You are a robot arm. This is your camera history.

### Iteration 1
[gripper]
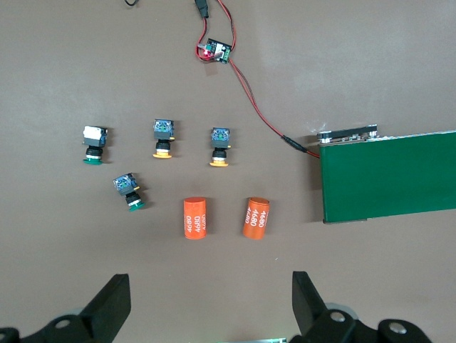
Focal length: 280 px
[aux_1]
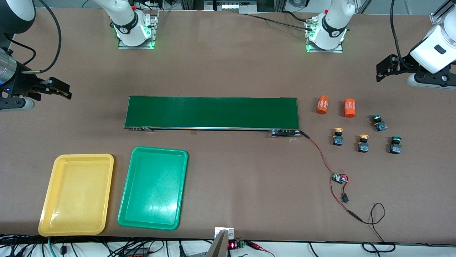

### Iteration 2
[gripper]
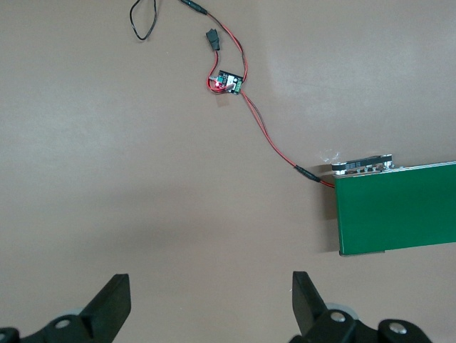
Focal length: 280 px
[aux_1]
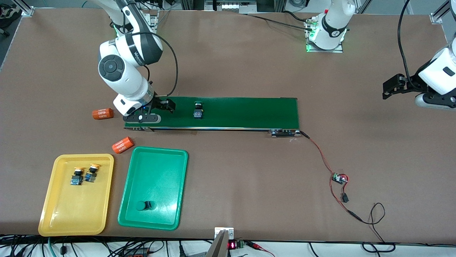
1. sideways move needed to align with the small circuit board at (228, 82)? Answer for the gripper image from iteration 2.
right by 0.6 cm
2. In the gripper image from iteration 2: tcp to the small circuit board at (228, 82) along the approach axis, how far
39.5 cm
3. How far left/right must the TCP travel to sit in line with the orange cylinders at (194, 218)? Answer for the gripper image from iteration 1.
left by 6.3 cm
